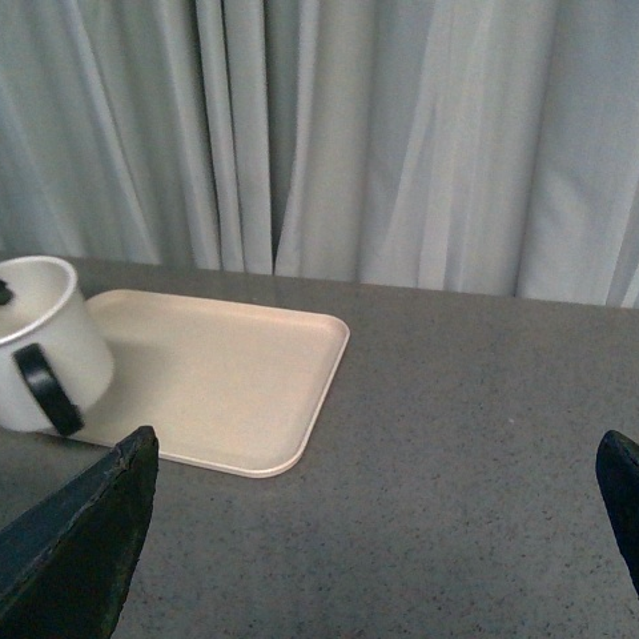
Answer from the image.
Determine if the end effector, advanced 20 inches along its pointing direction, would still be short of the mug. no
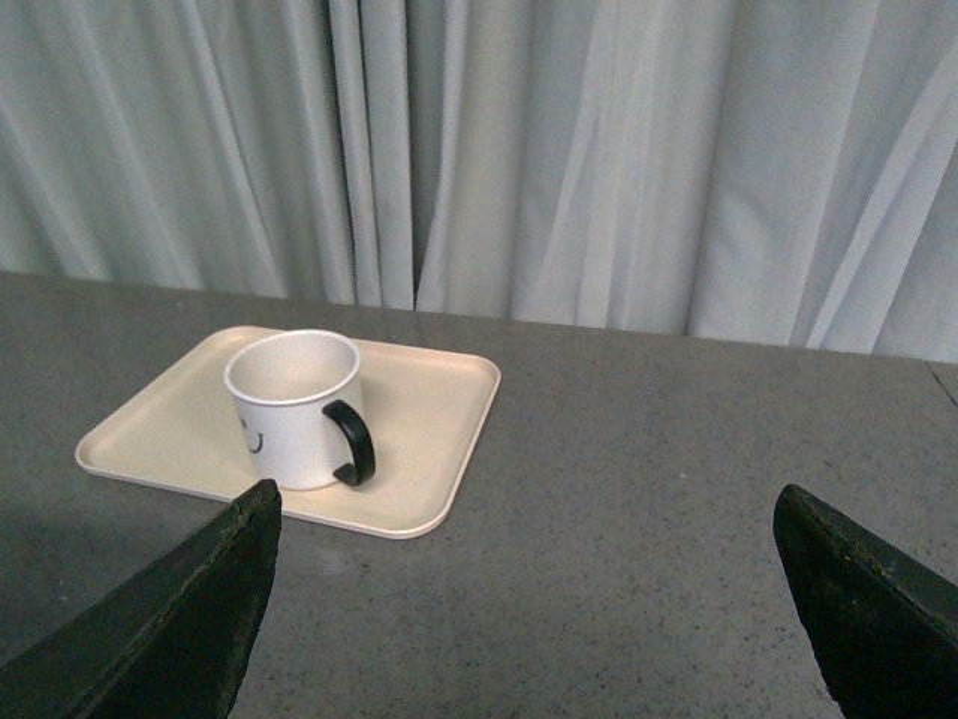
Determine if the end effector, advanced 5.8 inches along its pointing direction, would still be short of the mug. yes
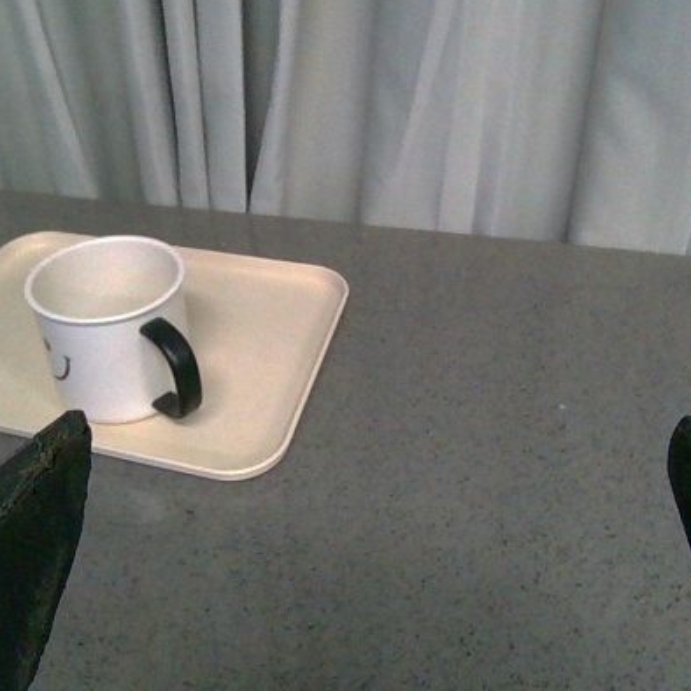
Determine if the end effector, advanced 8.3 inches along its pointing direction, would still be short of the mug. yes
